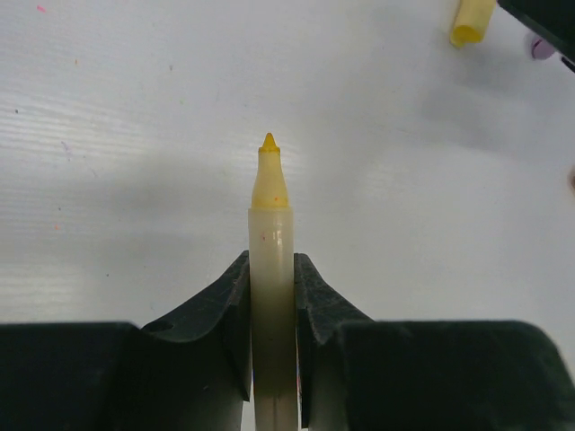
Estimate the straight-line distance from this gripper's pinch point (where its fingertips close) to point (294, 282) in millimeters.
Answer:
35

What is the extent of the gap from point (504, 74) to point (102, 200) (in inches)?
12.24

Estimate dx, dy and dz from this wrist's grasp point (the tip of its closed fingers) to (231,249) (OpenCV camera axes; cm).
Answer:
(-3.0, 0.1, 6.8)

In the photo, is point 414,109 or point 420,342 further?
point 414,109

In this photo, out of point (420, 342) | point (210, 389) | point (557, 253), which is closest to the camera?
point (420, 342)

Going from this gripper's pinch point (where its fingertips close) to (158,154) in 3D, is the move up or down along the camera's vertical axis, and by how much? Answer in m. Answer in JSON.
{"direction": "up", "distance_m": 0.053}

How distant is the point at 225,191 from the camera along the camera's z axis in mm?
211

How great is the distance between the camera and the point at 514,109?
0.292 meters

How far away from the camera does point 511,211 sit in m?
0.307

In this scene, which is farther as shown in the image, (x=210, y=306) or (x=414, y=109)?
(x=414, y=109)

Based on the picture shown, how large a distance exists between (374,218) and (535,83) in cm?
19.5

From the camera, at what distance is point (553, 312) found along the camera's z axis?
0.349m

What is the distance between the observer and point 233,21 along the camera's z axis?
200mm

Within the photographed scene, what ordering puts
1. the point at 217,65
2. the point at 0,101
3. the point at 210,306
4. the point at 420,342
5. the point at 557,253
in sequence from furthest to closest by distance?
the point at 557,253 > the point at 217,65 > the point at 0,101 > the point at 210,306 > the point at 420,342

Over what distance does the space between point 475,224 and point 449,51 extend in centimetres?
13.8

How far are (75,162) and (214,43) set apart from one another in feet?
0.326

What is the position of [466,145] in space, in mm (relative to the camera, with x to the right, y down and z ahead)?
(141, -60, 278)

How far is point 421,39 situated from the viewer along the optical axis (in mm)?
249

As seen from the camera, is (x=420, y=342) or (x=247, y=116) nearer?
(x=420, y=342)

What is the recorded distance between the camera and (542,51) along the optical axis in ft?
0.938

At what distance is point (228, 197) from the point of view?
0.697 feet

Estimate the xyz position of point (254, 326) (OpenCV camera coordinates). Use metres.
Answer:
(-0.011, 0.034, 0.112)

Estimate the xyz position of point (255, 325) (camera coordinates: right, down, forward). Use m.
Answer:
(-0.011, 0.033, 0.112)

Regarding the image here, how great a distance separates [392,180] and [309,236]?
75 millimetres

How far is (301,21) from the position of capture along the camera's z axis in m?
0.215

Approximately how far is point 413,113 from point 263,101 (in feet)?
0.375

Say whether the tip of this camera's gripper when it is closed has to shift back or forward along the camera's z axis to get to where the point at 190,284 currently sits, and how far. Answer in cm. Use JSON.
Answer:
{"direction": "forward", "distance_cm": 6.1}
